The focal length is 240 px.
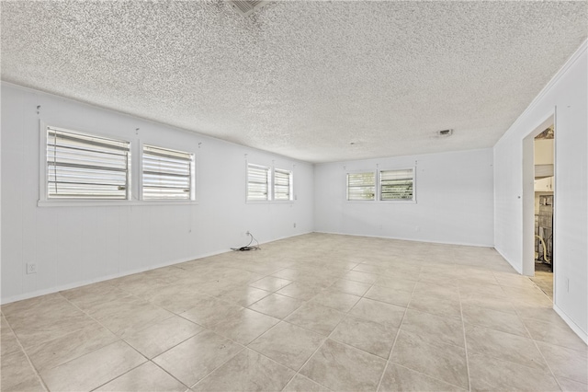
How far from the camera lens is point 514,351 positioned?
1.81 m

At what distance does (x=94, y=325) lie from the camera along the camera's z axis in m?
2.23

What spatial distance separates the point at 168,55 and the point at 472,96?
3.43m

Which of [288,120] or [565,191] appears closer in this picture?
[565,191]

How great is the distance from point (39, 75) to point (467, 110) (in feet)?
17.2

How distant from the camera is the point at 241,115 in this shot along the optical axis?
3.71 m

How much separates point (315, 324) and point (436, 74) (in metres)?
2.76

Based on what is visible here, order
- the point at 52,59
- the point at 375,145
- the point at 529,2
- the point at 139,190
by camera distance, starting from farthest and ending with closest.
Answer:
the point at 375,145
the point at 139,190
the point at 52,59
the point at 529,2

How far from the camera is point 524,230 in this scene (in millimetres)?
3596

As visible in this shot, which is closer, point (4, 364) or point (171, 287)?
point (4, 364)

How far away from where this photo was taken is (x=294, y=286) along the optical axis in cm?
319

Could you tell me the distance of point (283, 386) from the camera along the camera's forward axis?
1.49 m

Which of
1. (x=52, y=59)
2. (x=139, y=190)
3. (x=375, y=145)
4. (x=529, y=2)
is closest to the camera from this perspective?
(x=529, y=2)

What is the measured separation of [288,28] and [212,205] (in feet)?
12.9

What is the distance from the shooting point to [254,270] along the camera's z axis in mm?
3908

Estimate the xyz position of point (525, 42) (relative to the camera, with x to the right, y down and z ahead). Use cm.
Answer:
(188, -124, 196)

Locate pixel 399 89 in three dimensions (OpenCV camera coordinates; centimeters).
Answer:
(124, -125, 284)

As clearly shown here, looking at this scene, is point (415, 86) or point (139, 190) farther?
point (139, 190)

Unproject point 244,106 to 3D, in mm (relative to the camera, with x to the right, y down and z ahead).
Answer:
(-682, -1242, 3342)

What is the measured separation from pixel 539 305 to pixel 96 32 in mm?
4887

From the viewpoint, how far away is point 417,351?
6.02 feet

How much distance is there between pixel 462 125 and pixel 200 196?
4955 mm

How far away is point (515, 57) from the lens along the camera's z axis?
216cm
